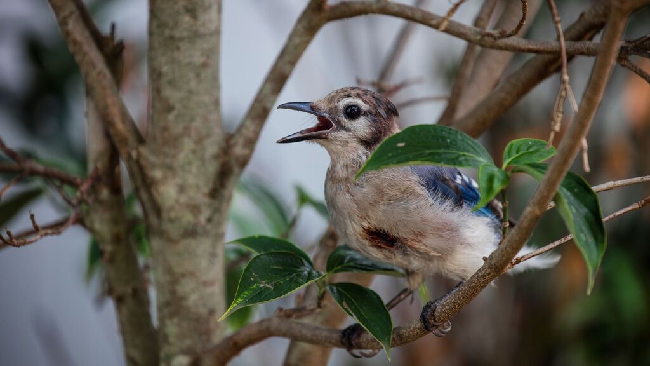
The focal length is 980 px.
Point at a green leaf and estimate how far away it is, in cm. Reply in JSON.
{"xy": [428, 149], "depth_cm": 47.7}
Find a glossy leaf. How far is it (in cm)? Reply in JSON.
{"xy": [578, 215], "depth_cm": 45.6}
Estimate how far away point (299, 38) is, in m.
0.636
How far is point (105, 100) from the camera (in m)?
0.651
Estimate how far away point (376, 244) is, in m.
0.619
